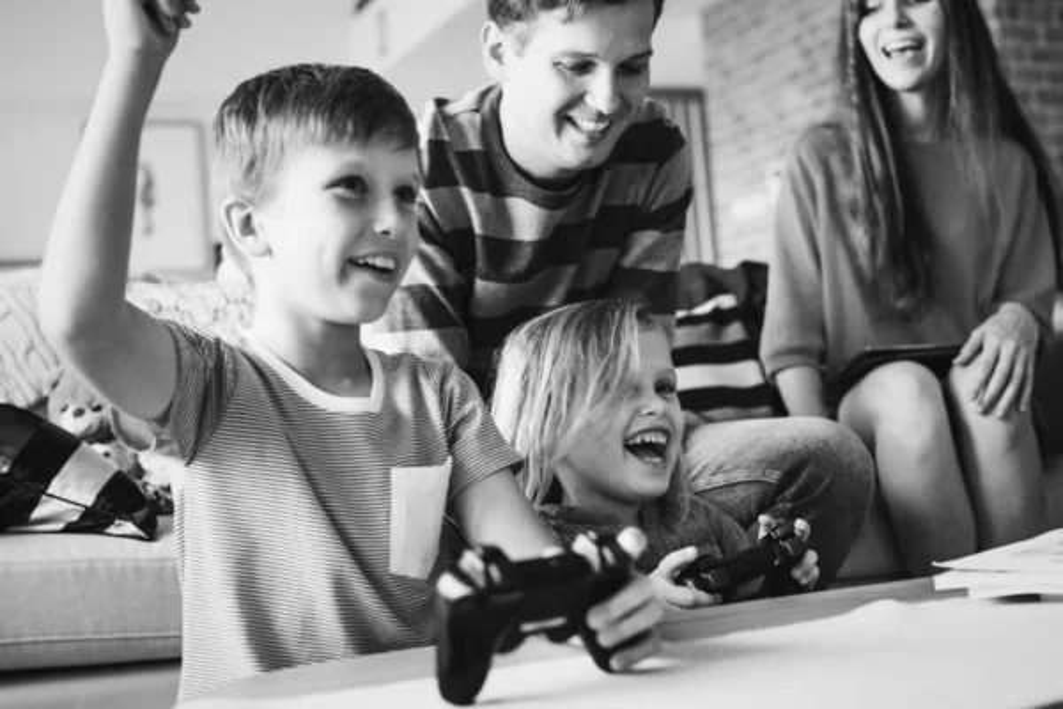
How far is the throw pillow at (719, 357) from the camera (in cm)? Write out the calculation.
Opposite edges: (708, 298), (752, 419)
Real size ~ 22.6 cm
Size in pixels = sqrt((752 - 708)**2 + (419 - 298)**2) = 129 px
Focal length ~ 1190 px
Distance = focal length * real size / size in pixels = 1190 * 22.6 / 129 = 208.5 cm
